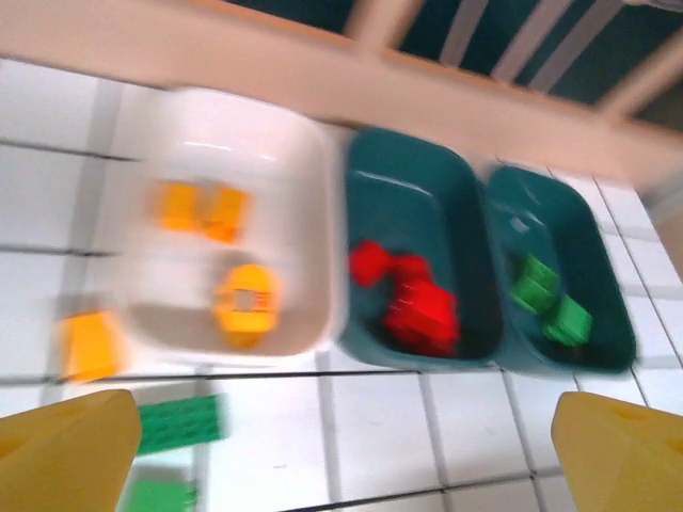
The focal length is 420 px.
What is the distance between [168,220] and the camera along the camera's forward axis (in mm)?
356

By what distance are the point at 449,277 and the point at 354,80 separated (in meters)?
0.237

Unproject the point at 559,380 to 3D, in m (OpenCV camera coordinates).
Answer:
(0.240, 0.133, 0.457)

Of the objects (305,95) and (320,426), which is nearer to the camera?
(320,426)

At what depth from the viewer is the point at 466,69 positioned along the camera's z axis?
463 millimetres

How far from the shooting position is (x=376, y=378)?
379mm

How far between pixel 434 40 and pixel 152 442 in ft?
1.426

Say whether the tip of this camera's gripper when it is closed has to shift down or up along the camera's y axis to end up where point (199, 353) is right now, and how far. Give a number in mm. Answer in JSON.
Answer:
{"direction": "down", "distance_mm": 27}

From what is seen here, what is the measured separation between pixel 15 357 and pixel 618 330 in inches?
21.48

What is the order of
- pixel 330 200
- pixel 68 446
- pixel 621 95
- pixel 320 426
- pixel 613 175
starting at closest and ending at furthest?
pixel 68 446 < pixel 320 426 < pixel 330 200 < pixel 621 95 < pixel 613 175

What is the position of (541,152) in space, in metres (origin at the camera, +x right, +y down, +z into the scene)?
(0.291, -0.153, 0.604)

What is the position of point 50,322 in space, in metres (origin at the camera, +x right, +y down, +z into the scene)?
(-0.210, 0.047, 0.304)

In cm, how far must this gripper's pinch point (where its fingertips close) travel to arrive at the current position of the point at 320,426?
26.9

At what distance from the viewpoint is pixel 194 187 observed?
376 millimetres

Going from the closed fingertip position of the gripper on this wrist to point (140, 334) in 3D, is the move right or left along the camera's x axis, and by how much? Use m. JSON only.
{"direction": "left", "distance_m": 0.128}

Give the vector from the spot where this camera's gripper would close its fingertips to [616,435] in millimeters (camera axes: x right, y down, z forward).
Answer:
(48, -3, -19)

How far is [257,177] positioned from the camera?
0.428 meters

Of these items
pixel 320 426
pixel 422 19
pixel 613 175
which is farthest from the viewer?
pixel 613 175

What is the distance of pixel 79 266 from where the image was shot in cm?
32.9

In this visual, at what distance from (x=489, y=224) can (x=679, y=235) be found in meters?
0.491

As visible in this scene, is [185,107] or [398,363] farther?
[185,107]

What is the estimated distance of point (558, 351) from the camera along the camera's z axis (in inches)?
18.50

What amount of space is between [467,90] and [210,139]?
0.970 ft

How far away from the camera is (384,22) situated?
0.402m

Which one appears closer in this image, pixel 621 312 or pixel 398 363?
pixel 398 363

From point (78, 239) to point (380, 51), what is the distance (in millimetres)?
333

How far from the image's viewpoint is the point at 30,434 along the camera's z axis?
7.1 cm
